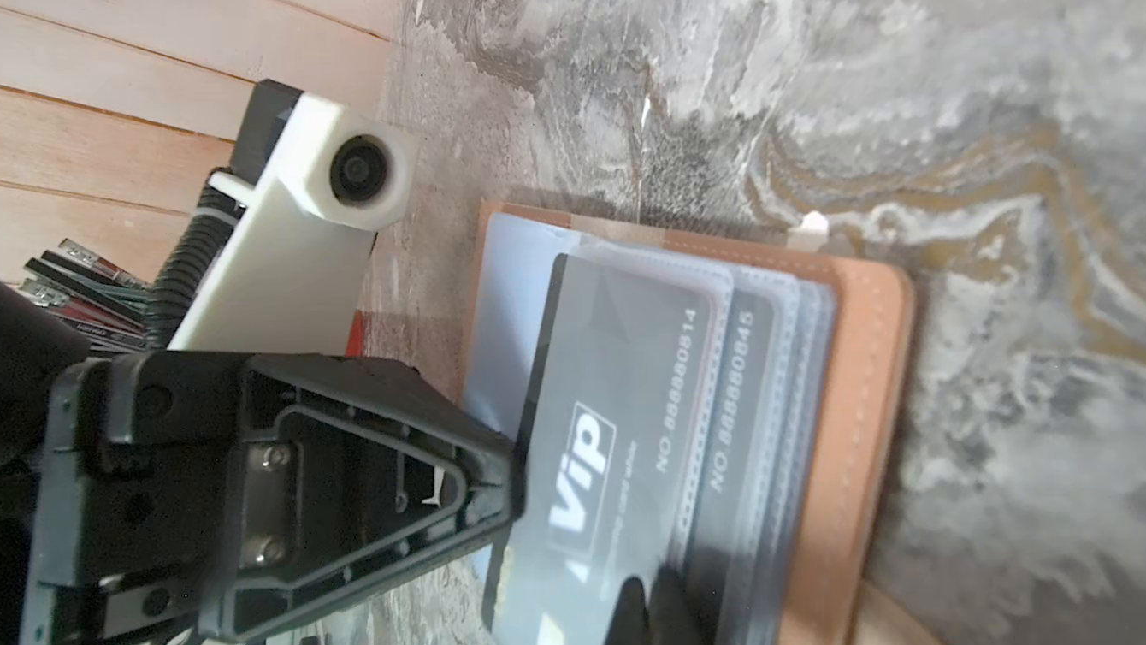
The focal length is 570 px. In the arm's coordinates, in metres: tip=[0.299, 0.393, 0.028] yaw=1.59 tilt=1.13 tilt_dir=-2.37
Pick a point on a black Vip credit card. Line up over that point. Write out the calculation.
Black Vip credit card: at (604, 451)
Where the gripper would land: (718, 591)
Offset right in the picture ≈ -0.017 m
Offset up in the picture ≈ 0.023 m
Picture right, in the arm's axes = (cos(yaw), sin(yaw)) = (cos(1.59), sin(1.59)) = (-0.019, 1.000)
Picture up, in the arm's axes = (-sin(yaw), cos(yaw)) = (-1.000, -0.019)
Move = offset right × picture right + offset up × picture up = -0.017 × (-0.019, 1.000) + 0.023 × (-1.000, -0.019) = (-0.023, -0.017) m
Target = tip + move = (0.299, 0.393) + (-0.023, -0.017) = (0.276, 0.376) m
Length of the move = √((-0.023)² + (-0.017)²) = 0.029 m
Lined up already (within 0.02 m)? 0.029 ≥ 0.02, so no
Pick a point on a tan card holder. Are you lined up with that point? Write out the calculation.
Tan card holder: at (869, 397)
Where the gripper would land: (718, 591)
Offset right in the picture ≈ 0.037 m
Offset up in the picture ≈ 0.030 m
Picture right, in the arm's axes = (cos(yaw), sin(yaw)) = (cos(1.59), sin(1.59)) = (-0.019, 1.000)
Picture up, in the arm's axes = (-sin(yaw), cos(yaw)) = (-1.000, -0.019)
Move = offset right × picture right + offset up × picture up = 0.037 × (-0.019, 1.000) + 0.030 × (-1.000, -0.019) = (-0.031, 0.036) m
Target = tip + move = (0.299, 0.393) + (-0.031, 0.036) = (0.268, 0.429) m
Length of the move = √((-0.031)² + 0.036²) = 0.048 m
Lined up (within 0.02 m)? 0.048 ≥ 0.02, so no
